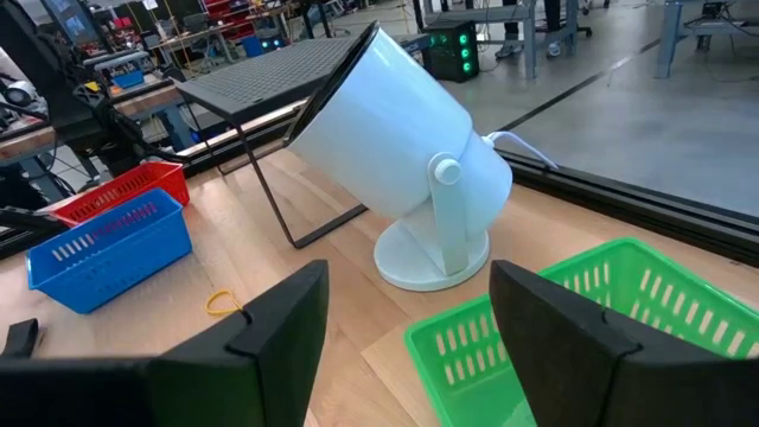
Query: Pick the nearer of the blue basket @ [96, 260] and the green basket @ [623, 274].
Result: green basket
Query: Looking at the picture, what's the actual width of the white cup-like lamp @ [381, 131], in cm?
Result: 9.8
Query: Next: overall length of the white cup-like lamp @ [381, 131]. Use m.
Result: 0.196
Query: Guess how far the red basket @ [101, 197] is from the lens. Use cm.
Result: 56.5
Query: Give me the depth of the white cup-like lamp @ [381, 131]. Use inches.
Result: 9.2
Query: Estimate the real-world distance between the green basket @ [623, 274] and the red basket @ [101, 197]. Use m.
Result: 0.653
